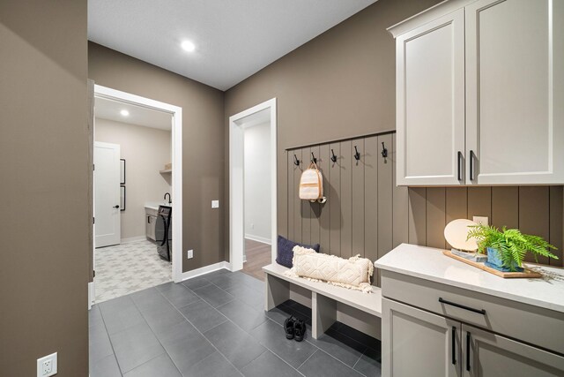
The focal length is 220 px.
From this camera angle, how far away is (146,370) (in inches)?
60.7

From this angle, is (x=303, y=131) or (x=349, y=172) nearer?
(x=349, y=172)

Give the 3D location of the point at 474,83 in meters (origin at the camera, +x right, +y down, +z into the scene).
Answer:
(1.05, -0.57, 1.19)

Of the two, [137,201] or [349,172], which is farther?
[137,201]

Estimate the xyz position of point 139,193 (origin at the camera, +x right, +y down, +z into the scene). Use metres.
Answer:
(-3.52, 0.13, 5.38)

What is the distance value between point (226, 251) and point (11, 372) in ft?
8.09

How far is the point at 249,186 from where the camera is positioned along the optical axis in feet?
18.6

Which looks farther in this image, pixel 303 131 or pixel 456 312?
pixel 303 131

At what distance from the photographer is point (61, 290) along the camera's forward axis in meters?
1.21

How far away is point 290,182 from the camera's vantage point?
253 cm

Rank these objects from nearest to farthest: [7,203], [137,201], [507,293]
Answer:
[507,293], [7,203], [137,201]

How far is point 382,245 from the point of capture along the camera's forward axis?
5.87 feet

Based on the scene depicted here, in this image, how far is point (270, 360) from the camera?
162 cm

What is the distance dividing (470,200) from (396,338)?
990 millimetres

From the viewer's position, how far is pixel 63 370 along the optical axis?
1.22 meters

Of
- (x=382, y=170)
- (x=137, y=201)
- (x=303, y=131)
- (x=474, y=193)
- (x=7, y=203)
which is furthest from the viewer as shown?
(x=137, y=201)

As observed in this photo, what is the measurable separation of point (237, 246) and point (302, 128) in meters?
2.06

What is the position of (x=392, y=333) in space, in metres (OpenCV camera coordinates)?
(0.64, 0.84, 1.26)

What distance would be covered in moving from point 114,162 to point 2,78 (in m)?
4.53

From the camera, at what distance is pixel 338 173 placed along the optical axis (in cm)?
208

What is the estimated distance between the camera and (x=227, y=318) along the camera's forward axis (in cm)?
214

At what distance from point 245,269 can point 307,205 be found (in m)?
1.78

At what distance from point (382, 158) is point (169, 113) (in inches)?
108
